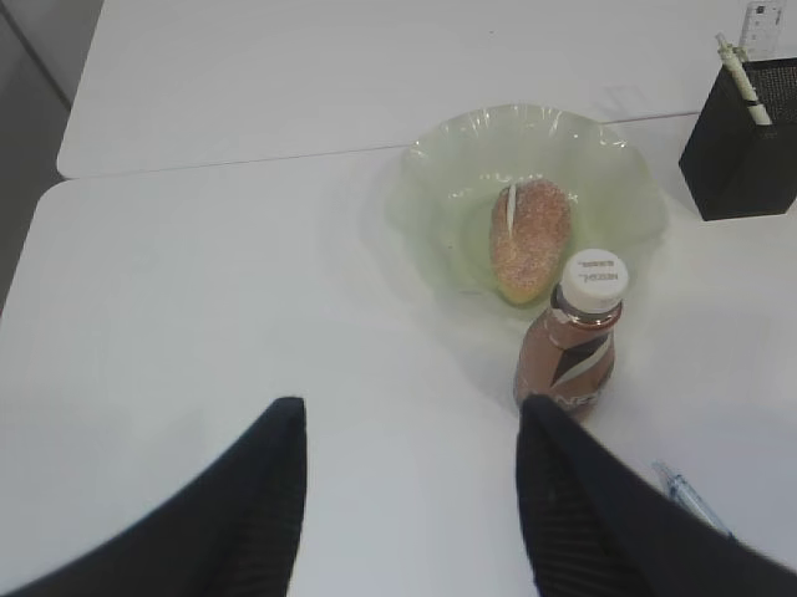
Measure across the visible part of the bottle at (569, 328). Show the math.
Actual size ≈ 4.5 cm
Edge pixels: (535, 321), (613, 337)
Size in pixels = √((613 - 535)² + (337 - 321)²) = 80 px
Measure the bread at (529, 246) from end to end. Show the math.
Actual size ≈ 9.7 cm
Edge pixels: (529, 182), (529, 300)
Size in pixels = 300 - 182 = 118 px
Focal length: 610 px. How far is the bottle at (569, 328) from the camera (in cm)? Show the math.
Depth = focal length · actual size / size in pixels = 610 · 4.5 / 80 = 34.3 cm
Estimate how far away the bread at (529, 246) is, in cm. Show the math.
Depth = focal length · actual size / size in pixels = 610 · 9.7 / 118 = 50.1 cm
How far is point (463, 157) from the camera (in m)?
0.552
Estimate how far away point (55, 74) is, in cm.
120.0
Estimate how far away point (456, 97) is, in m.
0.641
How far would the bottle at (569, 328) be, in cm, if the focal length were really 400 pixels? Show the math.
Depth = focal length · actual size / size in pixels = 400 · 4.5 / 80 = 22.5 cm
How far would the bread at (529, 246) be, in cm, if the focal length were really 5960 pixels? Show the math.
Depth = focal length · actual size / size in pixels = 5960 · 9.7 / 118 = 489.9 cm
